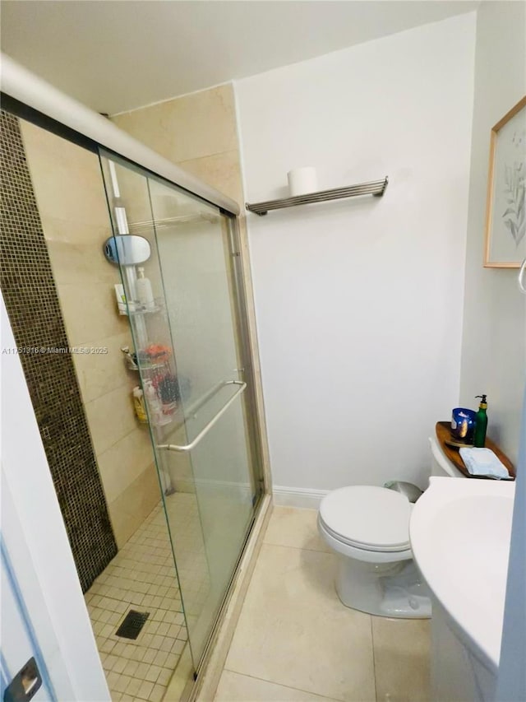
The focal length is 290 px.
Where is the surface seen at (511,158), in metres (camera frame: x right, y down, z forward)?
(0.82, -0.64, 0.98)

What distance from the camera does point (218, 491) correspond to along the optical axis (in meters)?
1.40

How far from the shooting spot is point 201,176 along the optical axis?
1.57 metres

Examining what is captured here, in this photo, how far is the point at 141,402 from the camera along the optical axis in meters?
1.77

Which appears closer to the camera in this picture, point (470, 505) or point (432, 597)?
point (432, 597)

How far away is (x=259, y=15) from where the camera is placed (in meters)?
1.10

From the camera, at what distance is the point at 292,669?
1.13 metres

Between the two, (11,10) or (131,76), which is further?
(131,76)

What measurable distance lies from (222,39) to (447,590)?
1.92 meters

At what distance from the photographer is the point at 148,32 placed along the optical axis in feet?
3.73

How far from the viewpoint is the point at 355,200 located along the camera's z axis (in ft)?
4.66

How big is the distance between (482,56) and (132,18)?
4.36 feet

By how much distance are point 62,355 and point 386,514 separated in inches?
64.1

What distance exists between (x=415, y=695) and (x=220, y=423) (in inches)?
47.4

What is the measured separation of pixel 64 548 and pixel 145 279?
2.41 ft

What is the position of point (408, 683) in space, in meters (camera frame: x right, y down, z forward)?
(0.53, 1.20, 1.07)

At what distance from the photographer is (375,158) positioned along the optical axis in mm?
1364

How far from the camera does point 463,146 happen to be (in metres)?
1.28

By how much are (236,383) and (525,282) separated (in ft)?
4.15

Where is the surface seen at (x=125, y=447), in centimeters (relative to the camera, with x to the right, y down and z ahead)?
(-81, 56, 173)

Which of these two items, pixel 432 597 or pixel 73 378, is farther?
pixel 73 378

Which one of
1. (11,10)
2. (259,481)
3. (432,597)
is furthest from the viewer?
(259,481)

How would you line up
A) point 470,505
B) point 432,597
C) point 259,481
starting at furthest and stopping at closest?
point 259,481, point 470,505, point 432,597
